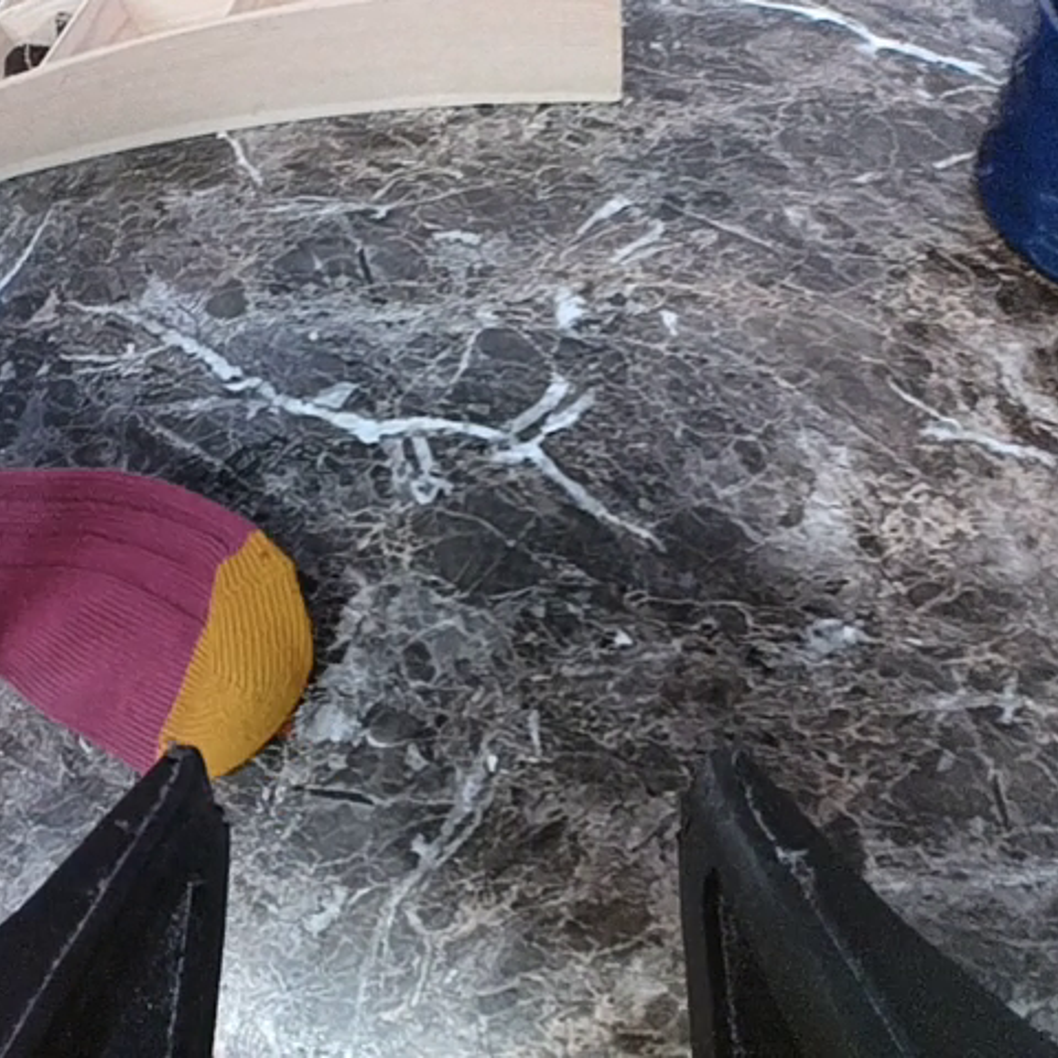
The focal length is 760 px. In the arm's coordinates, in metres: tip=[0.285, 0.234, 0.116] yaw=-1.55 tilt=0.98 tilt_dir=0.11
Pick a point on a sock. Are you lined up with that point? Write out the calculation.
Sock: at (137, 607)
Going straight down, the gripper lands at: (512, 804)
Offset right in the picture ≈ -0.092 m
Offset up in the picture ≈ 0.045 m
Picture right, in the arm's axes = (cos(yaw), sin(yaw)) = (cos(-1.55), sin(-1.55)) = (0.021, -1.000)
Picture up, in the arm's axes = (-sin(yaw), cos(yaw)) = (1.000, 0.021)
Move = offset right × picture right + offset up × picture up = -0.092 × (0.021, -1.000) + 0.045 × (1.000, 0.021) = (0.043, 0.093) m
Target = tip + move = (0.285, 0.234) + (0.043, 0.093) = (0.328, 0.327) m
Length of the move = √(0.043² + 0.093²) = 0.102 m
Lined up (within 0.02 m)? 0.102 ≥ 0.02, so no
